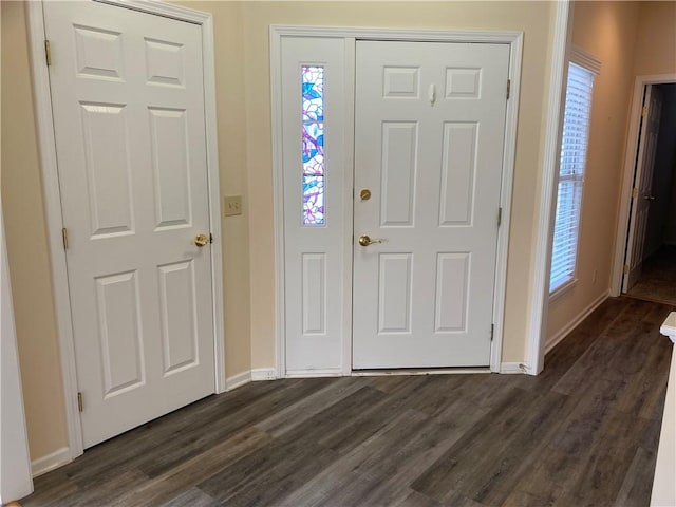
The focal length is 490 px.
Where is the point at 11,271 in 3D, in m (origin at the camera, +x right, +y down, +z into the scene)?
(-1.31, 0.07, 1.96)

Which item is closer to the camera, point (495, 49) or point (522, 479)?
point (522, 479)

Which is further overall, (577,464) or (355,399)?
(355,399)

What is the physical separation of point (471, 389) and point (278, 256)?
1.43 meters

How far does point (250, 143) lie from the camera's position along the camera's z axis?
2.81 m

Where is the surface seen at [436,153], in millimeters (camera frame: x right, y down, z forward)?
(588, -595, 2918)

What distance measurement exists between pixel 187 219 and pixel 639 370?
3071 millimetres

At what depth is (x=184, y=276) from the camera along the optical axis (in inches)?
104

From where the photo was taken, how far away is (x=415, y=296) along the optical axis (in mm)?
3098

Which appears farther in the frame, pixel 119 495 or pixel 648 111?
pixel 648 111

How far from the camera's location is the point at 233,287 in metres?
2.88

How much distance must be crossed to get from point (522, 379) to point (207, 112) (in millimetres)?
2490

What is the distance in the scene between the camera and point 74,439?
226 centimetres

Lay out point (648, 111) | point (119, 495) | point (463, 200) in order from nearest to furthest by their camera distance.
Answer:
point (119, 495) < point (463, 200) < point (648, 111)

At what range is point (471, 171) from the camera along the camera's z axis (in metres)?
2.96

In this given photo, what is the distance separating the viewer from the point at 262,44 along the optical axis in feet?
8.93

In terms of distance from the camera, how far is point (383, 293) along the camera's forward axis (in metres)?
3.08

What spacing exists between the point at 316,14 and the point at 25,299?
204 centimetres

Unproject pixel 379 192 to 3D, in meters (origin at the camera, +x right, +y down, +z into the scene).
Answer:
(0.25, -0.36, 2.94)

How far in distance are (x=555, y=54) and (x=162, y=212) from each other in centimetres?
238

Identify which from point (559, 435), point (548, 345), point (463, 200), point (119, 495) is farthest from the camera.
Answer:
point (548, 345)

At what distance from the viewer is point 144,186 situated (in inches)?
93.7

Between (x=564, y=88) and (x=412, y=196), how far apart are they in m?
1.10
